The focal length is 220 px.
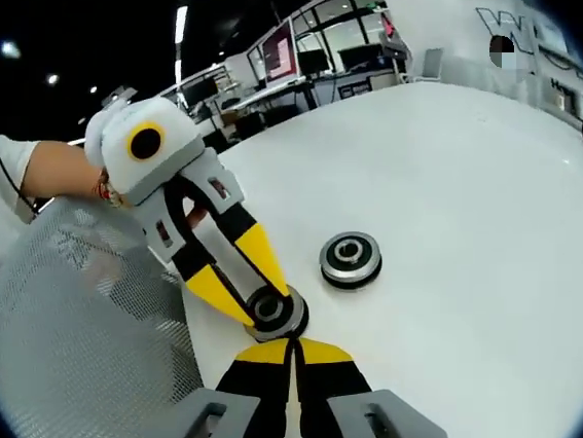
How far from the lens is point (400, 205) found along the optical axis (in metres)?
0.188

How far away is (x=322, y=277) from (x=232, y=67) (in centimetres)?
554.2

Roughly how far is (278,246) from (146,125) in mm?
149

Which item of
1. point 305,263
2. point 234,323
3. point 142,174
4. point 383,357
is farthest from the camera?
point 305,263

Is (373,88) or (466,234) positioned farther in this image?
(373,88)

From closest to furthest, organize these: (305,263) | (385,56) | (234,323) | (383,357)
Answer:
1. (383,357)
2. (234,323)
3. (305,263)
4. (385,56)

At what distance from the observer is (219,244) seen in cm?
23.2

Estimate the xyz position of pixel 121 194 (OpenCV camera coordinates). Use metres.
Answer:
(-0.123, -0.020, 0.123)

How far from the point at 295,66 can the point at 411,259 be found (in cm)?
69.0

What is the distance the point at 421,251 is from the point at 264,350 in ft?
0.423

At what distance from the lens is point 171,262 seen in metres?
0.132

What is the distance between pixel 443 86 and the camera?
63.1 centimetres

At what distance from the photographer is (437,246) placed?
14.0 centimetres

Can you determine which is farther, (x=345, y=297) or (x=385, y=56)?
(x=385, y=56)

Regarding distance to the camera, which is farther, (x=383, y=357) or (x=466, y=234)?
(x=466, y=234)

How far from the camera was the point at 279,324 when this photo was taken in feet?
0.386

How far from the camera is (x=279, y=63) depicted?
0.668 meters

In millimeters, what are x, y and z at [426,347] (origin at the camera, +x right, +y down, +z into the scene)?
(77, 72, 91)

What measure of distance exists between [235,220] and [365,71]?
2327 mm

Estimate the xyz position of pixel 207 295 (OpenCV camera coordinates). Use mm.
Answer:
(-51, 46, 119)

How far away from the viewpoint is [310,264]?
169 mm

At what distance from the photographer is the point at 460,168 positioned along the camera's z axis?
0.200 m

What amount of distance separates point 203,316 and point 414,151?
12.47 inches
